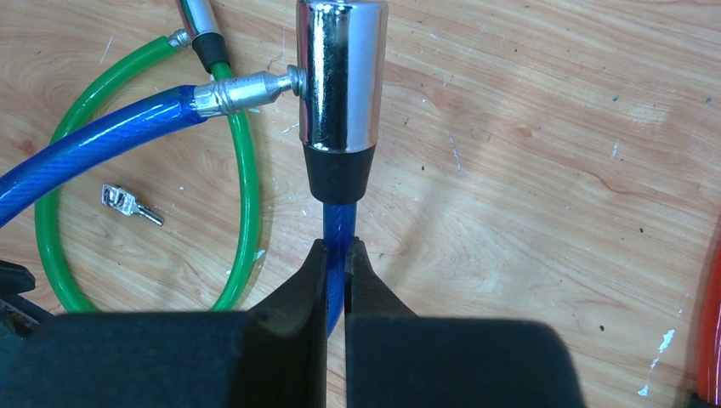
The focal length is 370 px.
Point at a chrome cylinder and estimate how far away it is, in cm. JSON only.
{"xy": [341, 25], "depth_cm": 8.8}
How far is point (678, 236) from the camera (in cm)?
20.5
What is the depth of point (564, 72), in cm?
21.5
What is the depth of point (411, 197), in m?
0.234
